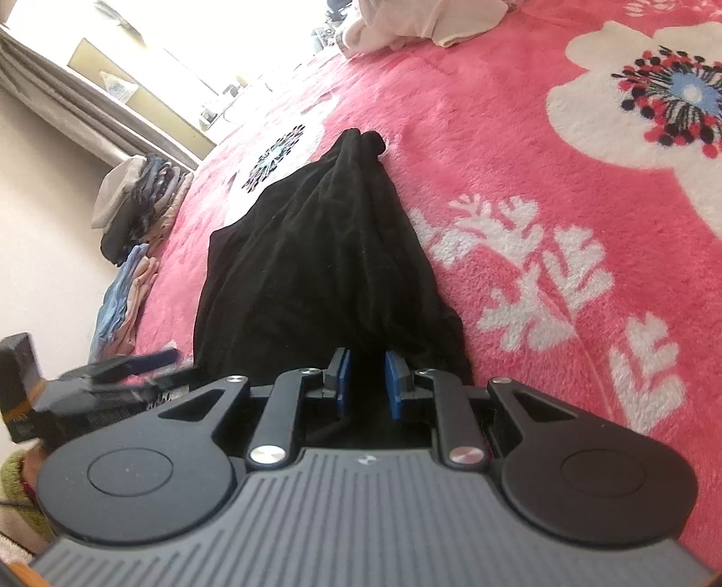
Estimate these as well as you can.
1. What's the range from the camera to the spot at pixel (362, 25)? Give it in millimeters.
Estimated at 420 mm.
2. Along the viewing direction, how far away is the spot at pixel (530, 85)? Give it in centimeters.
Maybe 19.2 cm.
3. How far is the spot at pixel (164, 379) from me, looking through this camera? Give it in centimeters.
I'd estimate 20.6 cm.
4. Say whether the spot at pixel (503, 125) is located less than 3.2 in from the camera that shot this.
no
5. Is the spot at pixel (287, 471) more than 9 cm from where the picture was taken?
no
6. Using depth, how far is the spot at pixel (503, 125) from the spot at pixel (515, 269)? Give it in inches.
That's roughly 4.3 in.
